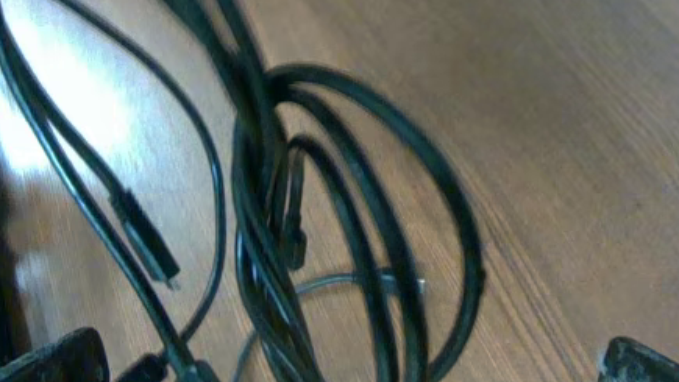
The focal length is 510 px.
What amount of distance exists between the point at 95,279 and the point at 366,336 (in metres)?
0.21

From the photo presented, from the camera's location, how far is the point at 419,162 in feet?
1.34

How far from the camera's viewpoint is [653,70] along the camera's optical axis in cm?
43.1

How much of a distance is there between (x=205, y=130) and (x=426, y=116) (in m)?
0.19

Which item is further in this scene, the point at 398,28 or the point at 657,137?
the point at 398,28

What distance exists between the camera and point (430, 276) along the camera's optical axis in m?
0.37

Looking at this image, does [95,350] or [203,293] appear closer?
[95,350]

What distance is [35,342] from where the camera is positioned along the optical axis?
37.3 centimetres

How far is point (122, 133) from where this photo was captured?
43.9 cm

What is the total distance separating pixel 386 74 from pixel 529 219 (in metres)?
0.17

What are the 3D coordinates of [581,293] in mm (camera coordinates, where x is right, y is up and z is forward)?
(174, -74, 360)

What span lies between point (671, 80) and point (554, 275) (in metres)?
0.21

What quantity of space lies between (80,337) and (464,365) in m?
0.30

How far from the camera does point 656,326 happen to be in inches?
13.67

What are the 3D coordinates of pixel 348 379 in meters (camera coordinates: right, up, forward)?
(0.007, -0.128, 0.348)

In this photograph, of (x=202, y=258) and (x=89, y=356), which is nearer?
(x=89, y=356)

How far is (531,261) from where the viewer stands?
372mm

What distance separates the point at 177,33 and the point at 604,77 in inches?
15.44

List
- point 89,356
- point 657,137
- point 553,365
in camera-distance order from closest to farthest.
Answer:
1. point 89,356
2. point 553,365
3. point 657,137

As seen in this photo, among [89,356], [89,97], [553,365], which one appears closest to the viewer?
[89,356]

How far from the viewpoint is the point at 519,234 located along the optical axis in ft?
1.25

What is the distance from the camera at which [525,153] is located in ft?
1.33

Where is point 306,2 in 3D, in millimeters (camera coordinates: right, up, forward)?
(-31, 183, 485)
